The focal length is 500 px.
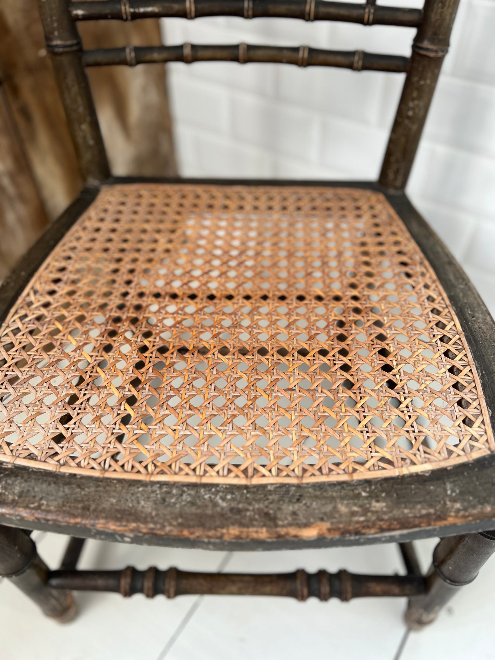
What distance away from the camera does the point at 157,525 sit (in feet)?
1.25

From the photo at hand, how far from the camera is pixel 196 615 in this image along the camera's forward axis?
74 cm

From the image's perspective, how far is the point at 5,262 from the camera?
2.83 ft

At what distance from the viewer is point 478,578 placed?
776mm

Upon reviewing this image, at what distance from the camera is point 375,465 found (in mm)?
409

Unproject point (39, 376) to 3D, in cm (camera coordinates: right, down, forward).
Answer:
(-20, 4, 47)

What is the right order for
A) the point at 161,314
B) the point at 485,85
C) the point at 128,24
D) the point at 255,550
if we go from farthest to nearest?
the point at 128,24 → the point at 485,85 → the point at 161,314 → the point at 255,550

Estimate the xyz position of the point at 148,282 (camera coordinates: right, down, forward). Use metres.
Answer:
(-0.11, -0.05, 0.57)

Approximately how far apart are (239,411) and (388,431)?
13 cm

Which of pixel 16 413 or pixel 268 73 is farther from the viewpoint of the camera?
pixel 268 73

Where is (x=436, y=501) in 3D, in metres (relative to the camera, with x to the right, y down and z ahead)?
(0.15, 0.13, 0.39)

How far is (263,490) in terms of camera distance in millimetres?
396

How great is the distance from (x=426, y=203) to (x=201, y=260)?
0.45 metres

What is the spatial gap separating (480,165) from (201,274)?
1.58 ft

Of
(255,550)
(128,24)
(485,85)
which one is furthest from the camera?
(128,24)

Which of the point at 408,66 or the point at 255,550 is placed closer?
the point at 255,550

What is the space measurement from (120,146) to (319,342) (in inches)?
26.3

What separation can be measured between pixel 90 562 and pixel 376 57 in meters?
0.83

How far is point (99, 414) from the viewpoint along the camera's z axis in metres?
0.44

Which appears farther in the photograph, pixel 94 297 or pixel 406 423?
pixel 94 297

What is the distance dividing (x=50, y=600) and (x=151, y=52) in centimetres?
70

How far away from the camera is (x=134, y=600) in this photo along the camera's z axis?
0.76m

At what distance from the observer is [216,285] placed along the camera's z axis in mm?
824
